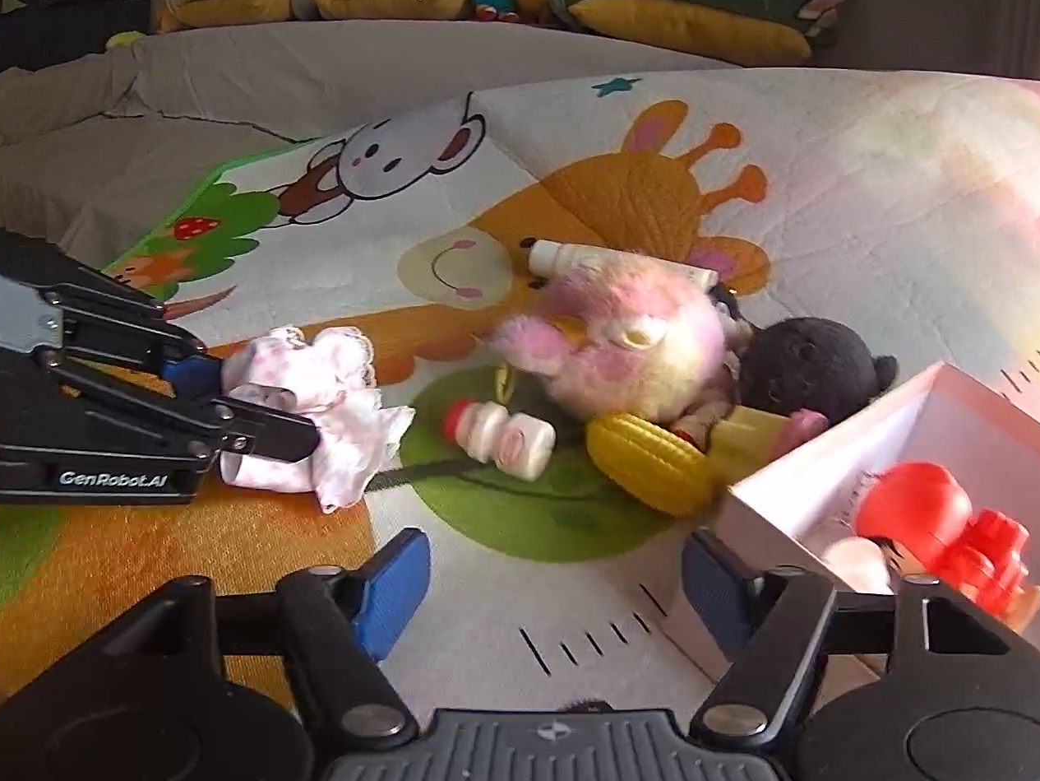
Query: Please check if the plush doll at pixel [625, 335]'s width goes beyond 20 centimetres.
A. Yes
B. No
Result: B
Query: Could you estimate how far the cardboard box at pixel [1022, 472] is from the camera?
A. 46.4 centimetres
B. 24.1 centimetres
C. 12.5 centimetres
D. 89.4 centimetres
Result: B
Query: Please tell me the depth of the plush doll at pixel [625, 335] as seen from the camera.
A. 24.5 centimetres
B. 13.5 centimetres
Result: A
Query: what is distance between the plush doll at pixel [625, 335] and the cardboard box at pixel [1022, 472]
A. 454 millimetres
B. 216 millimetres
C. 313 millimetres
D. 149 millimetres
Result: B
